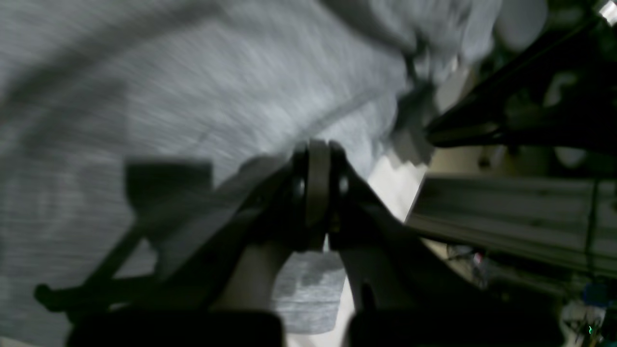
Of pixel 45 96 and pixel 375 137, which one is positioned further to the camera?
pixel 375 137

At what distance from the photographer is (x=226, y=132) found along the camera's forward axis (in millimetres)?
162

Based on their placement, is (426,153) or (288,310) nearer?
(288,310)

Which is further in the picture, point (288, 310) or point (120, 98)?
point (288, 310)

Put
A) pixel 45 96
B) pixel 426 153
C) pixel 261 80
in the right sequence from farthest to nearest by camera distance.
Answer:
pixel 426 153 > pixel 261 80 > pixel 45 96

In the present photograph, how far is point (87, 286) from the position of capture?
0.135 m

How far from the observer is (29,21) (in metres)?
0.115

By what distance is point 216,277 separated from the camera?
0.186 ft

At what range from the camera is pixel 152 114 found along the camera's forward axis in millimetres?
142

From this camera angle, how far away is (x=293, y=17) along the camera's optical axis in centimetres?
17.6

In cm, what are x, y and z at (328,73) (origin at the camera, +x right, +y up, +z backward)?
(1.1, 7.7, -19.5)

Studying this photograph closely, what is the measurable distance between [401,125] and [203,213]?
7.12 inches

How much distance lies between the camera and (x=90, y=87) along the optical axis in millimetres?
129

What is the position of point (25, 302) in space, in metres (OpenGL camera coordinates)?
(-0.139, -0.061, -0.122)

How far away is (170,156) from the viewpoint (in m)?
0.148

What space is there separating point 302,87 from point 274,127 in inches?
1.44

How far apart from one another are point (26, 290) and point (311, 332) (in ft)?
0.553

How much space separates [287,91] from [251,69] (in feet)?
0.089

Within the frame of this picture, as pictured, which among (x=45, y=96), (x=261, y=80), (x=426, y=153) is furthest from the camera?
(x=426, y=153)

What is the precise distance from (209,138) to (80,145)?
0.061 metres

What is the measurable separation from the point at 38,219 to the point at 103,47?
0.293ft

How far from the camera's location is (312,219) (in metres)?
0.098

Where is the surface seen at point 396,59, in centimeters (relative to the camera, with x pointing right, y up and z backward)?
(7.3, 10.4, -23.1)
